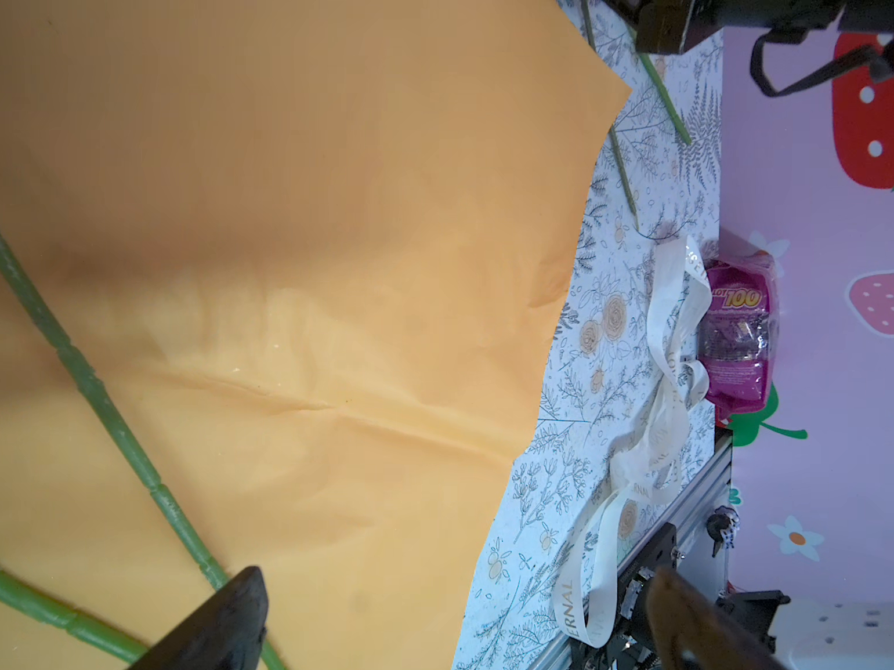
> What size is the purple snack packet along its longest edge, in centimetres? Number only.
16.4
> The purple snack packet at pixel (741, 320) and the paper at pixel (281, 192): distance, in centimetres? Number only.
45.3
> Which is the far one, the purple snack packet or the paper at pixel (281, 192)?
purple snack packet
